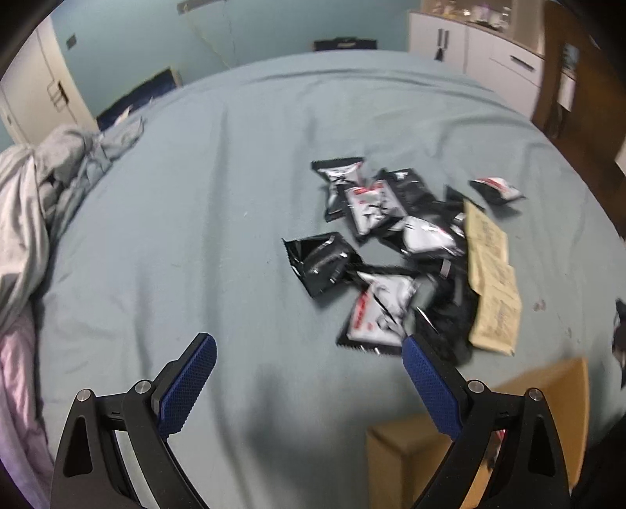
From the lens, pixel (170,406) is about 6 centimetres away.
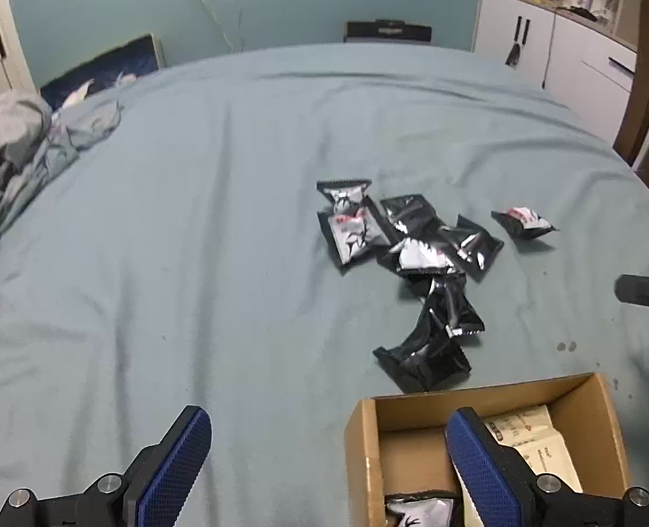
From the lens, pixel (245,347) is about 27 centimetres away.
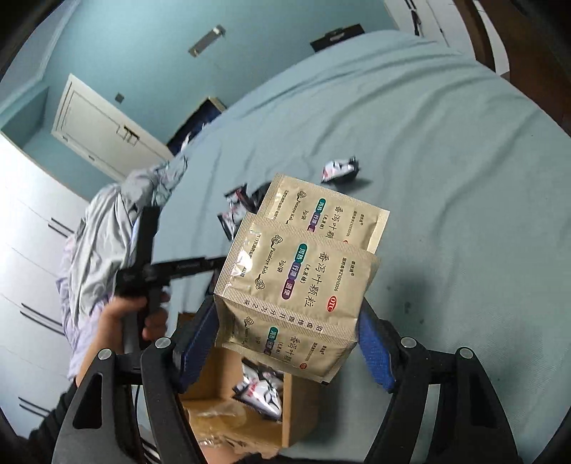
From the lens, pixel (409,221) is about 23 centimetres away.
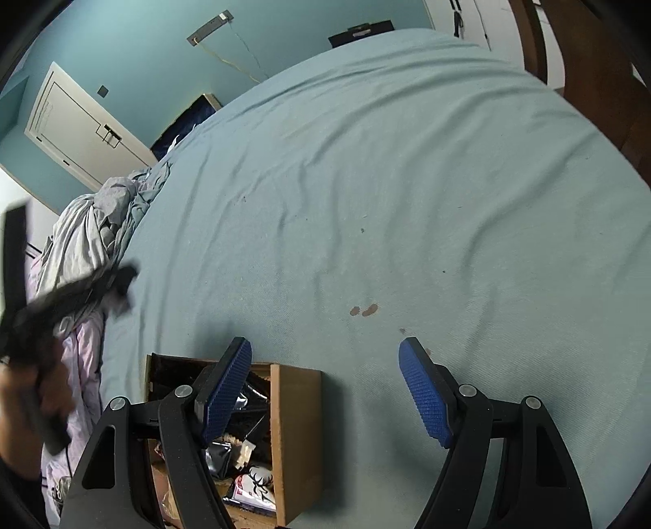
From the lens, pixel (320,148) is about 35 centimetres away.
